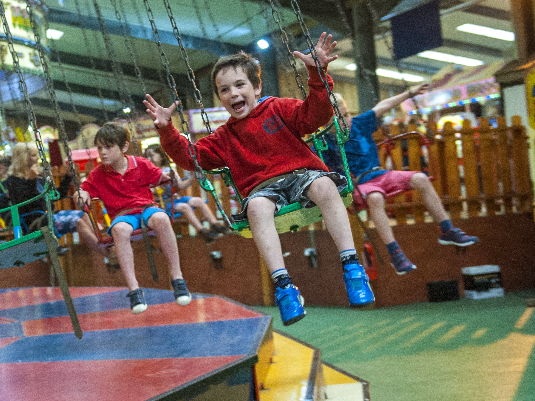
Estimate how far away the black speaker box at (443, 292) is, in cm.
502.7
